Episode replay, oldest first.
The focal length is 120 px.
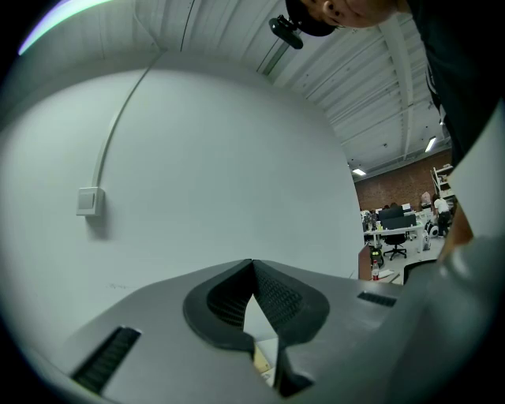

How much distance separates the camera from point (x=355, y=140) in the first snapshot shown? About 209.4 cm
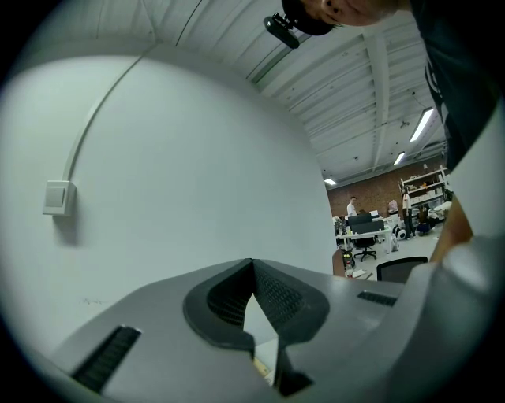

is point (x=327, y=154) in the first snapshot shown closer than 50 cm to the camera No
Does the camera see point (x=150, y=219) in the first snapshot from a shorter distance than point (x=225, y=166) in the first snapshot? Yes
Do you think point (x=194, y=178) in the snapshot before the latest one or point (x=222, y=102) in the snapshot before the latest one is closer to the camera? Point (x=194, y=178) in the snapshot before the latest one
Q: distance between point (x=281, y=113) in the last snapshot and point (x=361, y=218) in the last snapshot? About 359.4 cm
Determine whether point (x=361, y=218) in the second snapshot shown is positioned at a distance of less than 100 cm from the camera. No
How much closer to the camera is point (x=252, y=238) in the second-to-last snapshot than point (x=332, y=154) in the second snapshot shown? 226.8 cm
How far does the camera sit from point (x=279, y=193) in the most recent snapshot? About 69.0 cm
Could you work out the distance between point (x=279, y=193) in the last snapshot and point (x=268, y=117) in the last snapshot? About 68.9 cm
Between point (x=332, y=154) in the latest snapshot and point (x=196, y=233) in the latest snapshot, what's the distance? About 356.6 cm
